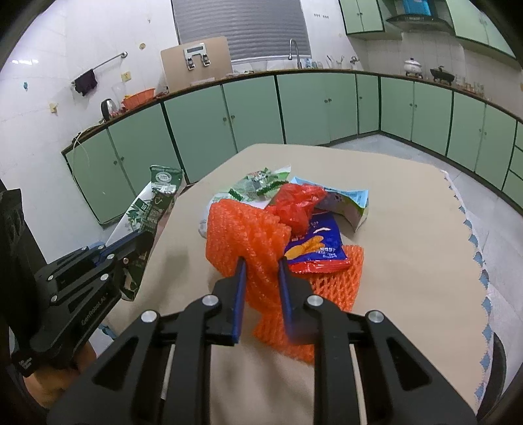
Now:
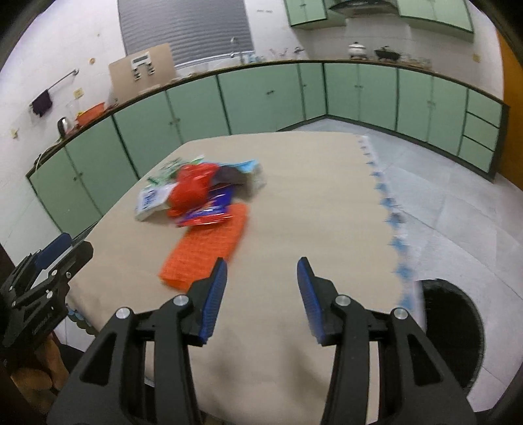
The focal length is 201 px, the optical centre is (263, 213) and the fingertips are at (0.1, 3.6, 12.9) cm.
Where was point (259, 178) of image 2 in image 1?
[365, 211]
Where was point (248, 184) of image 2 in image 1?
[357, 219]
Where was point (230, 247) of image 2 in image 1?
[350, 306]
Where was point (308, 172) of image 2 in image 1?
[406, 210]
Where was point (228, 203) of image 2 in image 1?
[340, 244]
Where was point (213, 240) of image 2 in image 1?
[332, 295]
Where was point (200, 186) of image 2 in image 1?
[305, 215]
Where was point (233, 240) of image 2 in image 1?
[354, 297]
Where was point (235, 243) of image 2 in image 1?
[354, 300]
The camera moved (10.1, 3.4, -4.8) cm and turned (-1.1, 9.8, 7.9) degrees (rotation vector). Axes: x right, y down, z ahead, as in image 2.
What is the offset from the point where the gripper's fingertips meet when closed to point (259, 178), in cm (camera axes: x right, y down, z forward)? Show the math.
Same point in image 1: (365, 211)
Lens distortion: too large to triangulate
Estimated depth ≈ 31.7 cm
Right of the camera ≈ -0.7 cm
Down from the camera ≈ -5.7 cm
Offset = (right, down, depth) - fingertips = (-0.7, -5.7, 31.7) - (0.1, 3.6, 12.9) = (-0.8, -9.3, 18.8) cm
Between the fingers? no
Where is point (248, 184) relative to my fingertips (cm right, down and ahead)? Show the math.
Same point in image 1: (357, 219)
Lens distortion: too large to triangulate
Estimated depth ≈ 31.0 cm
Right of the camera ≈ -2.4 cm
Down from the camera ≈ -4.6 cm
Offset = (right, down, depth) - fingertips = (-2.4, -4.6, 31.0) - (0.1, 3.6, 12.9) = (-2.5, -8.2, 18.1) cm
Between the fingers? no
